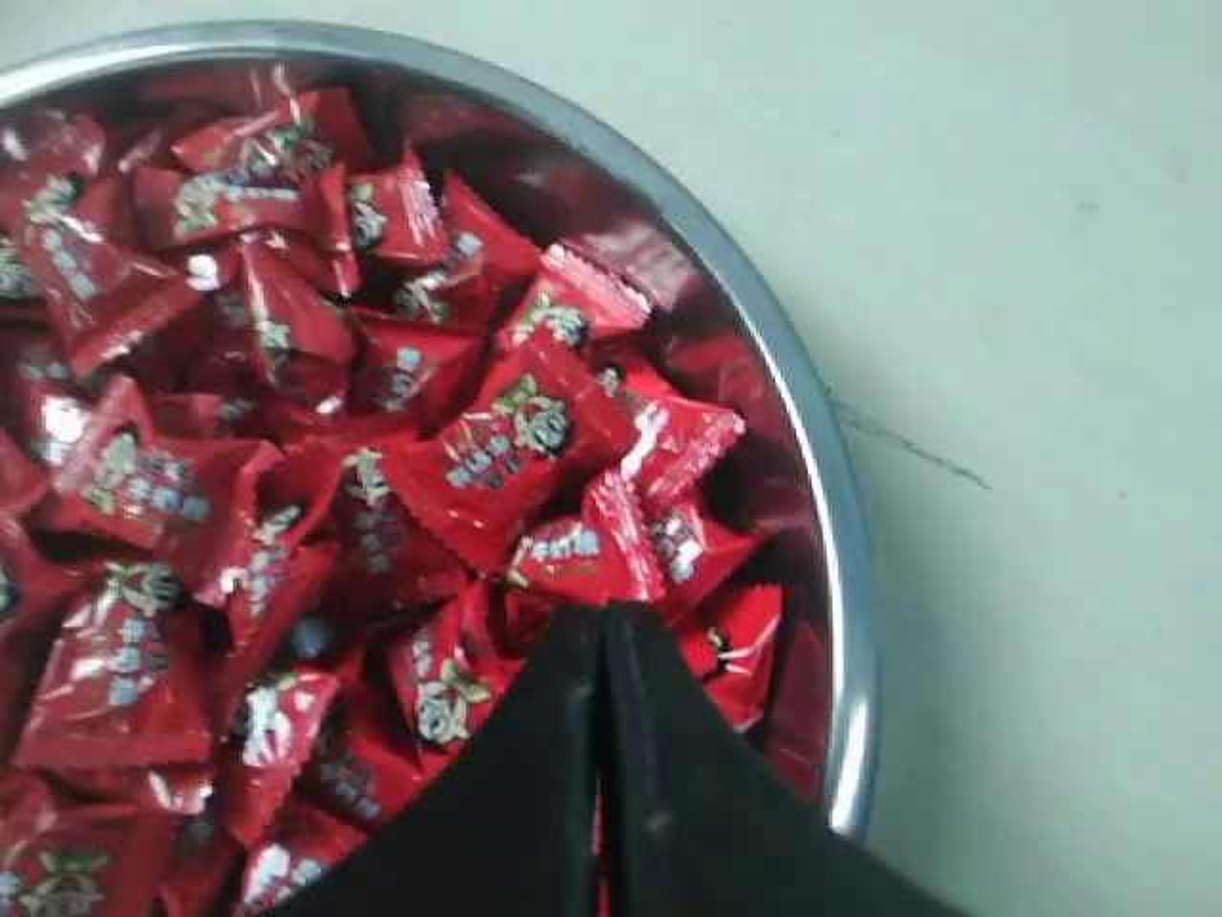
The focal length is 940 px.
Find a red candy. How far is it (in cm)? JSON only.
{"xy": [541, 425], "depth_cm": 17.8}
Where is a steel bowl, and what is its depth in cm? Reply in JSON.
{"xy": [548, 163], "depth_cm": 19.7}
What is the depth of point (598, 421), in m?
0.18
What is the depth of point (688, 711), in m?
0.09
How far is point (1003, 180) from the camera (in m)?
0.22
